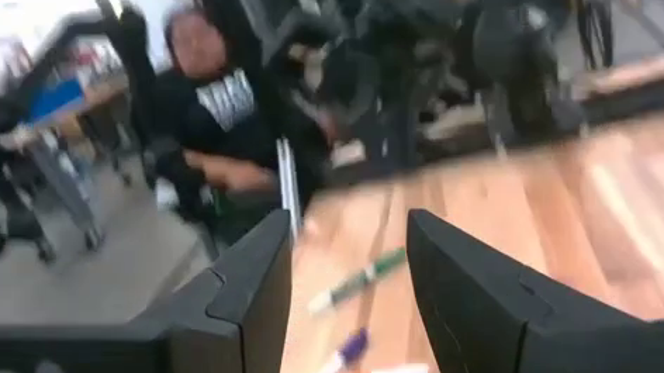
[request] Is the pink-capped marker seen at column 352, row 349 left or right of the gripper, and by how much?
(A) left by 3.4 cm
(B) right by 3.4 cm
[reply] B
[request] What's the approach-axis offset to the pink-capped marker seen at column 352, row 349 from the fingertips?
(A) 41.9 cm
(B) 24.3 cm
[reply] B
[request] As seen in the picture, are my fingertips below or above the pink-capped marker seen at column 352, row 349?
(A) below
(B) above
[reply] B
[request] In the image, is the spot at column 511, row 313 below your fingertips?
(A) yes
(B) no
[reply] A
